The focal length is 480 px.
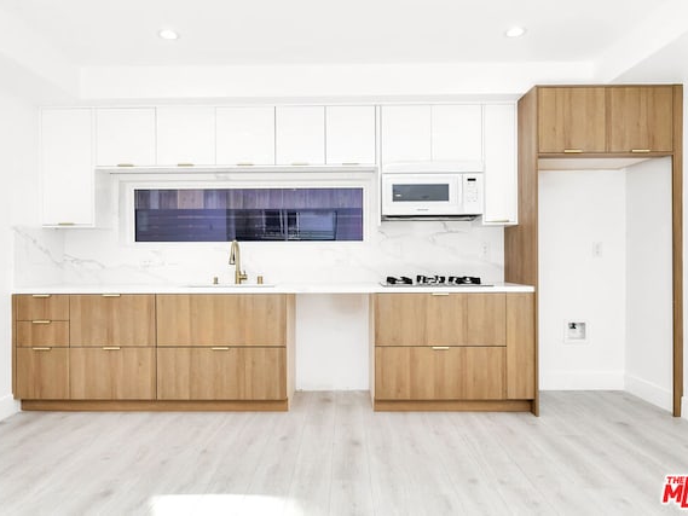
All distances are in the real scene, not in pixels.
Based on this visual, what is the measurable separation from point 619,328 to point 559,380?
25.6 inches

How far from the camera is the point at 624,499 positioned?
85.4 inches

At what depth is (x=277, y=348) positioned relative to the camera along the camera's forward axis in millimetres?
3362

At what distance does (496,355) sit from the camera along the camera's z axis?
3371mm

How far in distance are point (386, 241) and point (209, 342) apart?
1639 mm

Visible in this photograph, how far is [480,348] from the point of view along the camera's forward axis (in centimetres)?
337

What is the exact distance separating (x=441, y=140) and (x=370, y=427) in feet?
7.01

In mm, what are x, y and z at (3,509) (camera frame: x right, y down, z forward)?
(-1494, 1102, 2052)

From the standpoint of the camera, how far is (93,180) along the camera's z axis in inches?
144

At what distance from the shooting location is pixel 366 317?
400cm

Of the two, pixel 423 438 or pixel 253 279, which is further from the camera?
pixel 253 279

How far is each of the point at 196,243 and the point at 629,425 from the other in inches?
135

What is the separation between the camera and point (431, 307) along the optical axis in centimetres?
338

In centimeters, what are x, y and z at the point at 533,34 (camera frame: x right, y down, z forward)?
(122, -143, 309)

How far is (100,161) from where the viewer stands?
3633 millimetres

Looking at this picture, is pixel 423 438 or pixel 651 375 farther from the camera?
pixel 651 375

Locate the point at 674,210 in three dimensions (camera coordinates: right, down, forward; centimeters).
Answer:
(224, -32, 329)

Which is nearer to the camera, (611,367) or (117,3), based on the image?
(117,3)

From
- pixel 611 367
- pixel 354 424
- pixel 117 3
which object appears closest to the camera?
pixel 117 3

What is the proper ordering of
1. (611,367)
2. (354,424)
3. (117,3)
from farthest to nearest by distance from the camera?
(611,367) > (354,424) > (117,3)

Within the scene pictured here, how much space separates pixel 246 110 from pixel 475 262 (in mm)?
2215

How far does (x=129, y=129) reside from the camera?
142 inches

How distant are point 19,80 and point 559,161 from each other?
3806mm
